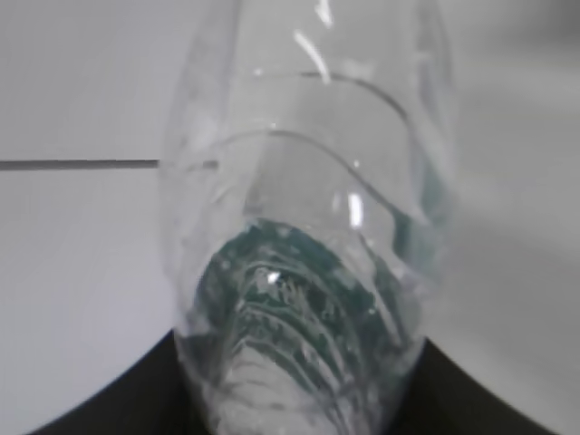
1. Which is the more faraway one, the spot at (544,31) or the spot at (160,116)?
spot at (160,116)
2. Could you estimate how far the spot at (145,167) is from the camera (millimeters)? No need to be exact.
406
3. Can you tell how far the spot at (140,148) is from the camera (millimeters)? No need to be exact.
397
